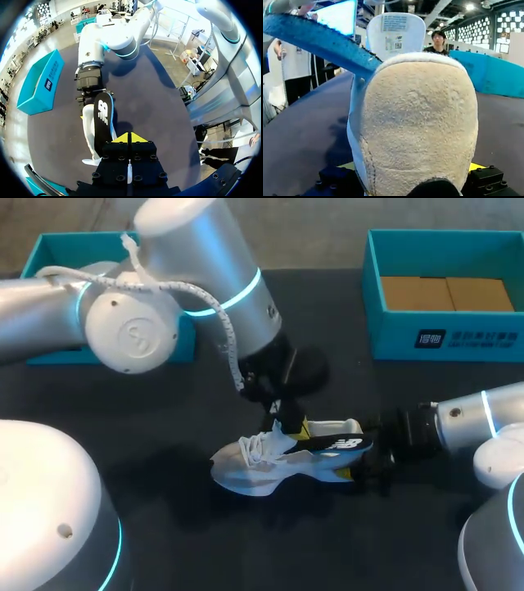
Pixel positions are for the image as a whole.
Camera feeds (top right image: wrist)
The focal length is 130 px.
[request] is the camera less than 0.089 metres away from the point at (519, 139)
1. No
2. Yes
[reply] 1
[request] What depth does the camera see the point at (481, 61) at?
1. 0.755 metres
2. 0.354 metres
[reply] 2
[request] Give the depth of the point at (364, 22) relative to the camera.
1. 2.450 metres
2. 10.219 metres
3. 1.200 metres
4. 5.003 metres
[reply] 4
[request] I want to know how far the point at (511, 148) is from the camera.
1. 0.393 metres
2. 0.221 metres
3. 0.124 metres
[reply] 3
[request] Does the point at (373, 12) fall at a range of less than 8 metres from the camera?
1. Yes
2. No
[reply] 1
